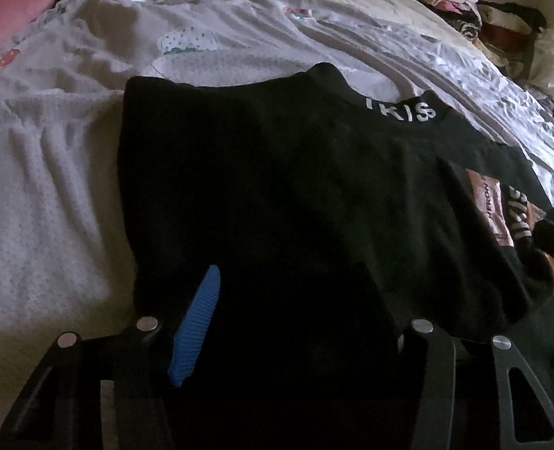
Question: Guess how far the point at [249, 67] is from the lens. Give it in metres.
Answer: roughly 0.203 metres

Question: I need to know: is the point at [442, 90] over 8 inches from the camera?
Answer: yes

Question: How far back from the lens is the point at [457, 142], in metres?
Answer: roughly 0.211 metres

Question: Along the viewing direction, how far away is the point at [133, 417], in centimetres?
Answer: roughly 4.3 centimetres

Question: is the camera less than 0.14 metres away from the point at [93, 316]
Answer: yes

